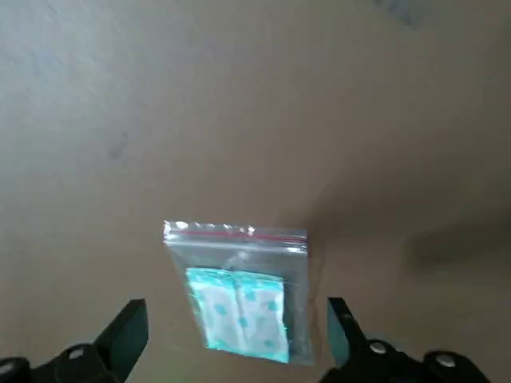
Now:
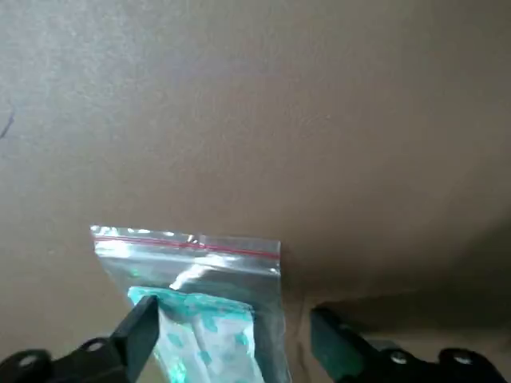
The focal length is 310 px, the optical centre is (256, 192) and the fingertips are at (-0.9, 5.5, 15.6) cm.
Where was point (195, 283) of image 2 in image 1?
[240, 264]
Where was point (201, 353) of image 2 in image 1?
[240, 318]
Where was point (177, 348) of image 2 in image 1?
[221, 315]
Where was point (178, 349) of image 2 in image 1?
[222, 316]
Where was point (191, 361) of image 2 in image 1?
[231, 325]
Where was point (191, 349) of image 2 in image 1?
[232, 315]
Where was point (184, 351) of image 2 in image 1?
[226, 318]
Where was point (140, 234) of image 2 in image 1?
[200, 228]
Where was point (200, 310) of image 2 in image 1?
[243, 284]
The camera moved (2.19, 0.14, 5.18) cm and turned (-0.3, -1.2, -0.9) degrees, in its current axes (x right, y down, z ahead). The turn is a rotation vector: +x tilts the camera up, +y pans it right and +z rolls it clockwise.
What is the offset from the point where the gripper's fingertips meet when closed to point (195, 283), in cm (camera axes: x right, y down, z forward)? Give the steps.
In image 1: (240, 264)
Lens distortion: small
Corrected for the turn = (240, 264) rotated by (0.3, 1.2, 0.9) degrees = (245, 262)
Disparity in x = 245 − 195 = 50 px
Pixels from centre = 245 − 256 = -11 px
Depth = (focal length × move right − pixels from centre × move ahead) ÷ disparity = (310 × 2.19 − (-11) × 5.18) ÷ 50 = (678.9 − (-56.98)) ÷ 50 = 735.88 ÷ 50 = 14.7 cm
Right of the camera = (x − centre x) × depth ÷ focal length = (195 − 256) × 14.7 ÷ 310 = -2.9 cm
Down from the camera = (y − centre y) × depth ÷ focal length = (283 − 192) × 14.7 ÷ 310 = 4.3 cm
From the fingertips = (right, down, depth) − fingertips = (-2.9, 4.3, 14.7) − (-0.9, 5.5, 15.6) = (-2.0, -1.2, -0.9) cm
Between the fingers? maybe
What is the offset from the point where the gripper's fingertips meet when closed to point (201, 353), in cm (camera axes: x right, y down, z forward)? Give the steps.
In image 1: (240, 318)
Lens distortion: small
Corrected for the turn = (240, 318) rotated by (0.3, 1.2, 0.9) degrees = (245, 316)
Disparity in x = 245 − 201 = 44 px
Pixels from centre = 245 − 256 = -11 px
Depth = (focal length × move right − pixels from centre × move ahead) ÷ disparity = (310 × 2.19 − (-11) × 5.18) ÷ 44 = (678.9 − (-56.98)) ÷ 44 = 735.88 ÷ 44 = 16.7 cm
Right of the camera = (x − centre x) × depth ÷ focal length = (201 − 256) × 16.7 ÷ 310 = -3.0 cm
Down from the camera = (y − centre y) × depth ÷ focal length = (353 − 192) × 16.7 ÷ 310 = 8.7 cm
From the fingertips = (right, down, depth) − fingertips = (-3.0, 8.7, 16.7) − (-0.9, 5.5, 15.6) = (-2.1, 3.2, 1.1) cm
Between the fingers? no
